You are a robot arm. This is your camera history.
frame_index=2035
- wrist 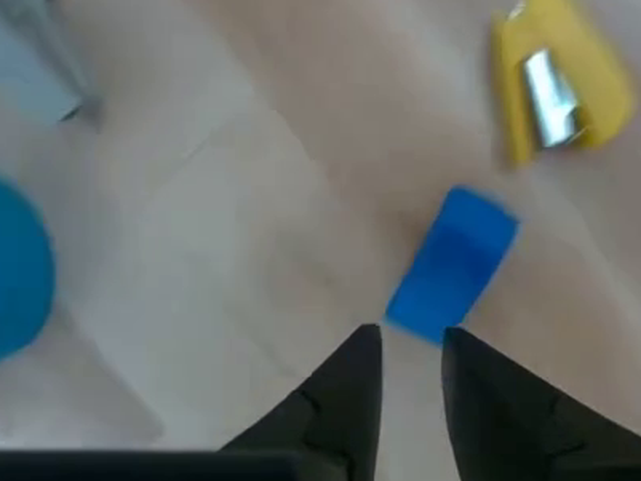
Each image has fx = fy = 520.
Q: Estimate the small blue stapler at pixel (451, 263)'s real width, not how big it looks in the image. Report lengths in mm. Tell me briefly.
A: That'd be about 19 mm.
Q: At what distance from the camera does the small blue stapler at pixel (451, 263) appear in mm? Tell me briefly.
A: Roughly 125 mm from the viewpoint.
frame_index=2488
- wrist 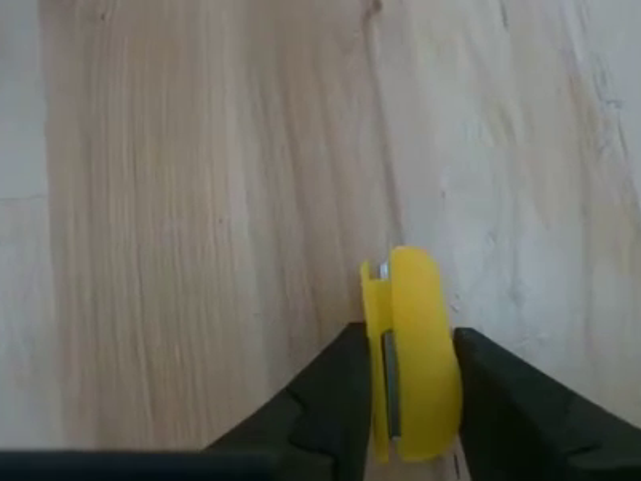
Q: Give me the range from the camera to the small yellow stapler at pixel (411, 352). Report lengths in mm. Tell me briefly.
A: Somewhere near 93 mm.
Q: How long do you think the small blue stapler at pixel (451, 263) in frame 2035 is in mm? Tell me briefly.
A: Best guess, 39 mm.
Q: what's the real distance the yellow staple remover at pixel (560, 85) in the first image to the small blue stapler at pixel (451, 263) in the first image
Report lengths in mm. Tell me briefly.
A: Roughly 48 mm.
